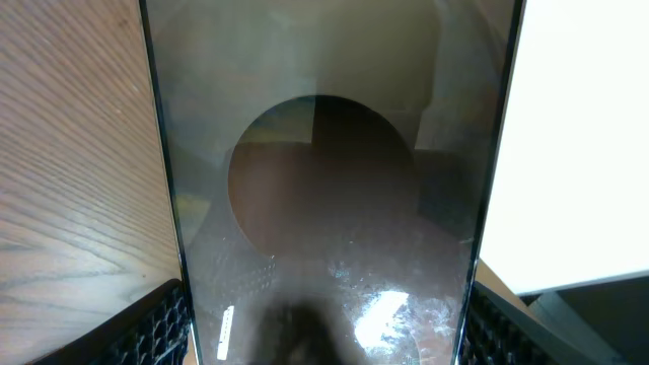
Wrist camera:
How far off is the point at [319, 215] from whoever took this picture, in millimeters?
84 mm
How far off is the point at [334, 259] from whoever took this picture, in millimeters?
88 mm
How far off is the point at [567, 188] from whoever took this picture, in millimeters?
506 mm
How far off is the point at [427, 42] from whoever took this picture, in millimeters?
71 mm
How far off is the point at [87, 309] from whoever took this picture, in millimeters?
341 mm
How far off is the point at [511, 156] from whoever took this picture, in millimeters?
571 mm
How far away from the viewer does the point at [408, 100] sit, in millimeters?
75 mm
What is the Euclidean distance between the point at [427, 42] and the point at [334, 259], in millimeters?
57 mm
